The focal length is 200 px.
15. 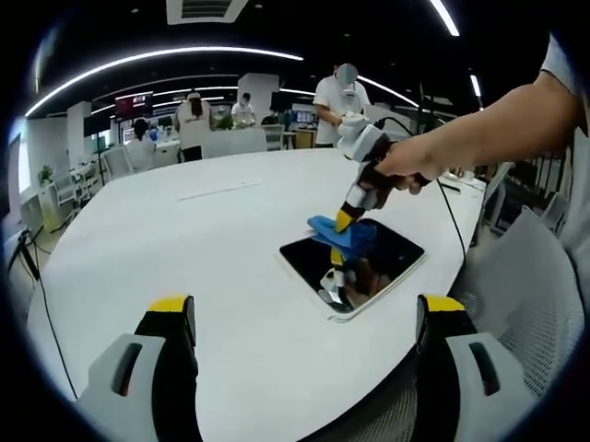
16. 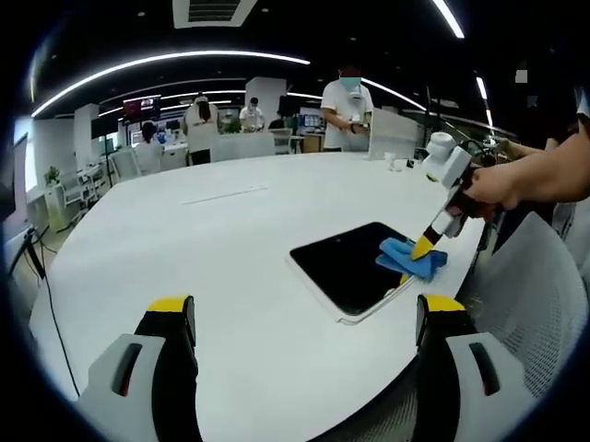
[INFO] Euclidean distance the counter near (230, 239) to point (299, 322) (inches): 8.9
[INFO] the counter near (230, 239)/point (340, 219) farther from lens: point (340, 219)
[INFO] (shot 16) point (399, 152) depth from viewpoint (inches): 58.0
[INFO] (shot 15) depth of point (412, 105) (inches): 180.7
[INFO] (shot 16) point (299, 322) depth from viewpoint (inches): 8.4
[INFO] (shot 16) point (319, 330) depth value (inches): 8.0
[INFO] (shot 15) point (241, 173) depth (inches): 30.9
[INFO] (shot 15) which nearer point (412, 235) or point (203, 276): point (203, 276)
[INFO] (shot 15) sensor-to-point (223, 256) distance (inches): 12.3
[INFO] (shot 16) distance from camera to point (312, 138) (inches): 175.5
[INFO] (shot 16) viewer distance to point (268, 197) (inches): 23.0
